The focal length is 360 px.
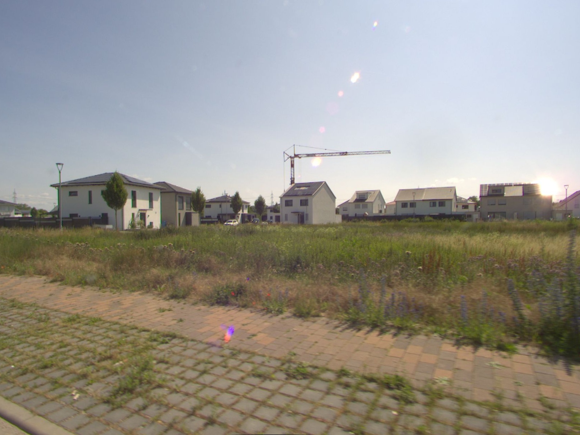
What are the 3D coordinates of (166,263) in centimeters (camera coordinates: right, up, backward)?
(-334, -119, -941)

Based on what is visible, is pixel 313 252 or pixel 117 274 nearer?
pixel 117 274

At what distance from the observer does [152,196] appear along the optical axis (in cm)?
5281

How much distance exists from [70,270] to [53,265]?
1254 millimetres

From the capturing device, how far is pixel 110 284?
24.6ft

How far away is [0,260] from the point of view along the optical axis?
10362 mm

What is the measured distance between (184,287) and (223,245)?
25.5 feet

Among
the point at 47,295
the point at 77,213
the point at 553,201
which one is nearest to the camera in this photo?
the point at 47,295

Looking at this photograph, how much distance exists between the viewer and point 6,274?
9335 millimetres

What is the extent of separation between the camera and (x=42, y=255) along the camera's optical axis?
10.7m

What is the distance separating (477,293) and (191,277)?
5.16 m

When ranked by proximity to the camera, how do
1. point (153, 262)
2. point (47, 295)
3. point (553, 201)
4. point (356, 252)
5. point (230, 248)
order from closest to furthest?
point (47, 295), point (153, 262), point (356, 252), point (230, 248), point (553, 201)

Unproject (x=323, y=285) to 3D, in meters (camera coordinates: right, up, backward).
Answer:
(0.60, -1.17, -6.38)

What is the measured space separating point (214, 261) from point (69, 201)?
48627mm

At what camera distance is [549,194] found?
83.4 meters

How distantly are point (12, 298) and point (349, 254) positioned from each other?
10.2m

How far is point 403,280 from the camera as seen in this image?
7.78 metres

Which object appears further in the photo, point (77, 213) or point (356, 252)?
point (77, 213)

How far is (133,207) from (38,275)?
4182 centimetres

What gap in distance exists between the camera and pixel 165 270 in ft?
26.7

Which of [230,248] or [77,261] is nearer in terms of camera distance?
[77,261]

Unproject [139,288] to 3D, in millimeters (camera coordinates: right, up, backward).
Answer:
(-3076, -1383, -7091)

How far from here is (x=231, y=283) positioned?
6.36 m
